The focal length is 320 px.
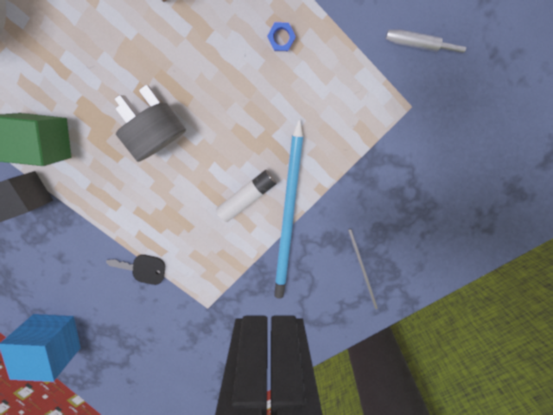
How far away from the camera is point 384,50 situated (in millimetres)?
216

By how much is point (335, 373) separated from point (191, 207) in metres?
0.51

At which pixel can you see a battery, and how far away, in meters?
[246,195], 0.238 meters

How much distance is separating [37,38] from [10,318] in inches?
9.84

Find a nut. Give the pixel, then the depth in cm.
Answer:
(285, 28), 20.5 cm

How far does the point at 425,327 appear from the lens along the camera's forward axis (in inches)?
22.45

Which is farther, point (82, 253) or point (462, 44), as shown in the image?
point (82, 253)

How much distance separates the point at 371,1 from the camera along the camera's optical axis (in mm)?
207

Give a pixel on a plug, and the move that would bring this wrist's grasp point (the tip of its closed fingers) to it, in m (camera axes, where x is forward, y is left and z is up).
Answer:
[421,41], offset (0.097, -0.096, 0.150)

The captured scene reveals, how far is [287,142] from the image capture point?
0.24 metres

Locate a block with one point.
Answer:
(34, 139)

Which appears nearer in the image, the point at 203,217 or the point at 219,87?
the point at 219,87

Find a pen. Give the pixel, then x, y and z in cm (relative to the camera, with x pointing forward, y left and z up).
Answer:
[289,210], at (24.7, -1.0, -0.2)

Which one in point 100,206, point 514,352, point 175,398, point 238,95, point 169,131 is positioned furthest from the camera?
point 514,352

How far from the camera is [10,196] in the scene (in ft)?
0.75

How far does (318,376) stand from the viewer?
63.4 cm

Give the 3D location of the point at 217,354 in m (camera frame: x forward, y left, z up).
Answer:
(0.308, 0.057, -0.142)

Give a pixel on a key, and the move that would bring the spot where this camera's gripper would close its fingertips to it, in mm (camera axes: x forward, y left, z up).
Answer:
(143, 268), offset (165, 112, -10)

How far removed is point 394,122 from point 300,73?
0.08m

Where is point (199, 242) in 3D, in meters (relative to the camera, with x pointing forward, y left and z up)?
(0.268, 0.065, -0.029)

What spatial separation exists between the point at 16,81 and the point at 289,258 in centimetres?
24.1

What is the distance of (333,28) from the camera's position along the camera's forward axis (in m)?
0.21

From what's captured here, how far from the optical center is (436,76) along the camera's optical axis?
0.22 meters
